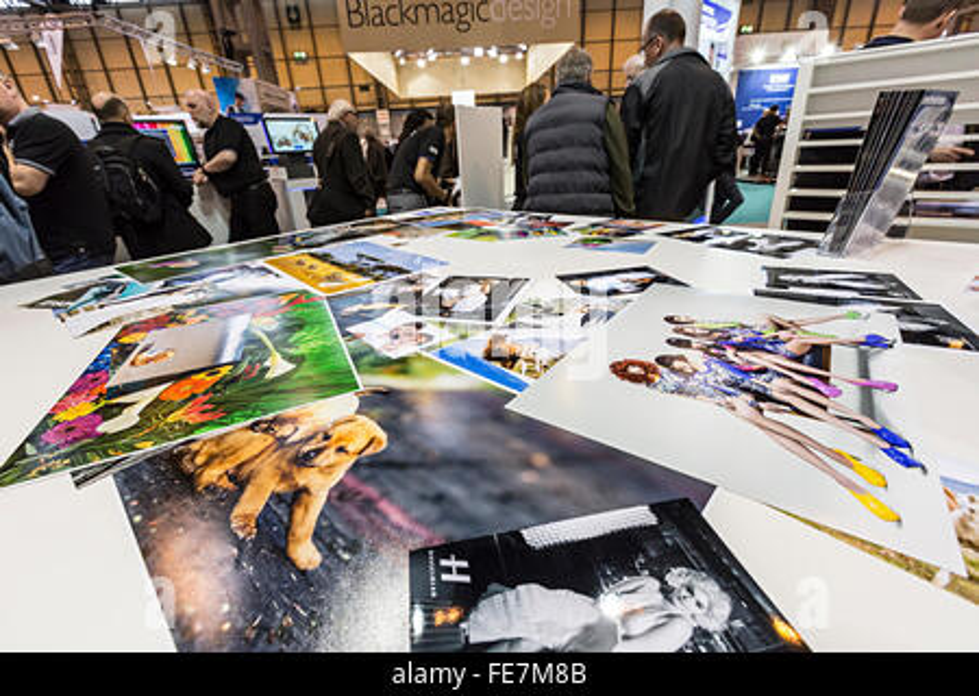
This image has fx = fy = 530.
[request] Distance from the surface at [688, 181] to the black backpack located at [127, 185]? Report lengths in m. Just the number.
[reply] 2.53
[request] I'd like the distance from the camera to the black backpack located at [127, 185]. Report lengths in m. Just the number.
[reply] 2.45
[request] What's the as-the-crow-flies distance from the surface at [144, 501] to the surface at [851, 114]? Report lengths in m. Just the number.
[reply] 2.77
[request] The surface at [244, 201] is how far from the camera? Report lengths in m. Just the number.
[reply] 3.27
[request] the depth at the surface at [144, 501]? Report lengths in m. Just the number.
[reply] 0.68
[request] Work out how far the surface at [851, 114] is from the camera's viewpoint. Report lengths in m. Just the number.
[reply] 2.24
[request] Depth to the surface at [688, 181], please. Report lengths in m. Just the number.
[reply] 2.31
